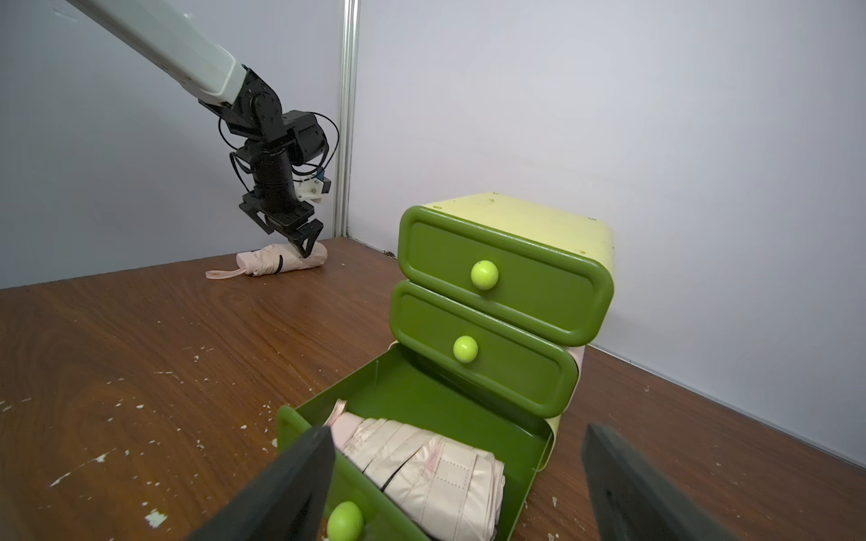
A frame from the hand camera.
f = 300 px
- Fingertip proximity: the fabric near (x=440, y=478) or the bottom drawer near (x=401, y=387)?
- the fabric
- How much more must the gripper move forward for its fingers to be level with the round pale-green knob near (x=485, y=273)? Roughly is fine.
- 17 cm
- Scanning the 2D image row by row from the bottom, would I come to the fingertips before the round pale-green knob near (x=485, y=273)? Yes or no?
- yes
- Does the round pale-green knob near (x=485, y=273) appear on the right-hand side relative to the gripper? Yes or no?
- yes
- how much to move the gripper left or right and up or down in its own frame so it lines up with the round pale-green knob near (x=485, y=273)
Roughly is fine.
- right: 3 cm / down: 3 cm
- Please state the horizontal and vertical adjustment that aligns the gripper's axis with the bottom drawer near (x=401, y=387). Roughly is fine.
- left: 5 cm / down: 20 cm
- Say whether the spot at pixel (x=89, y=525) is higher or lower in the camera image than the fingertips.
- lower
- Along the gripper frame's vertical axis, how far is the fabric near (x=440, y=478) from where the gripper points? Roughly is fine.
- down: 17 cm
